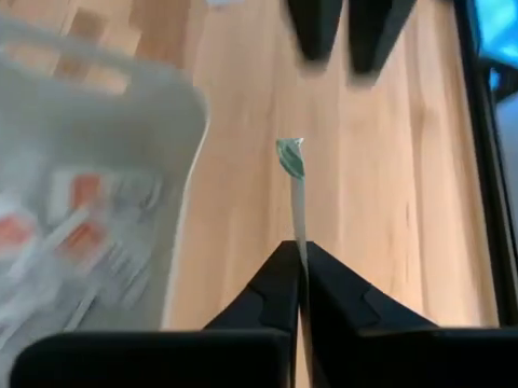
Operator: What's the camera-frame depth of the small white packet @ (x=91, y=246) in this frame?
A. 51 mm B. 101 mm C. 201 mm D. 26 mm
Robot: C
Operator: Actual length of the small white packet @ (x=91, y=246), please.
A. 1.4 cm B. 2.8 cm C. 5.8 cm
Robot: C
